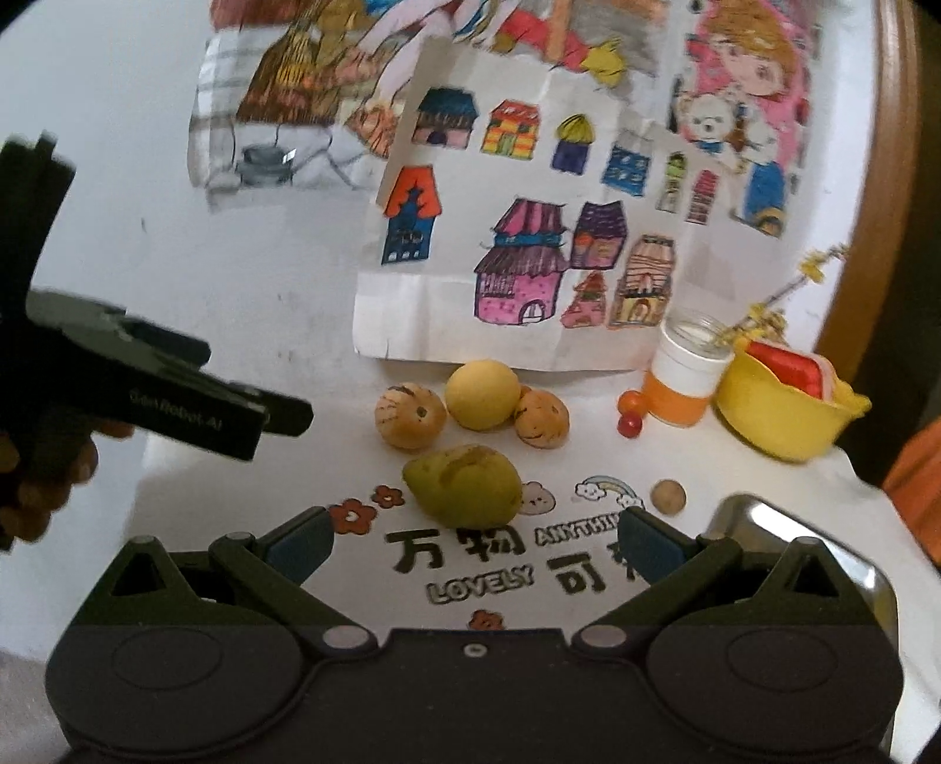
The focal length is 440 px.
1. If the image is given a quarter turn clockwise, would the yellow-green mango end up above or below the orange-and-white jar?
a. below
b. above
b
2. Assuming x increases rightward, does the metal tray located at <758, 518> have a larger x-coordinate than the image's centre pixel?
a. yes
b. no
a
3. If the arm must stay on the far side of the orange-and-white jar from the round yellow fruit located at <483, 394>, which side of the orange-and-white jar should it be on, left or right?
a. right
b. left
a
